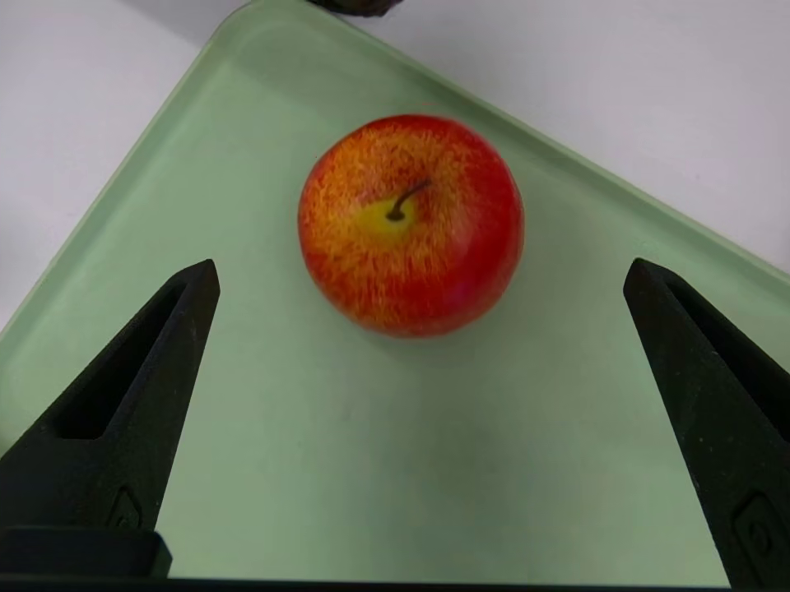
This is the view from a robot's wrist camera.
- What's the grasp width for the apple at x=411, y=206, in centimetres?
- 7.2 centimetres
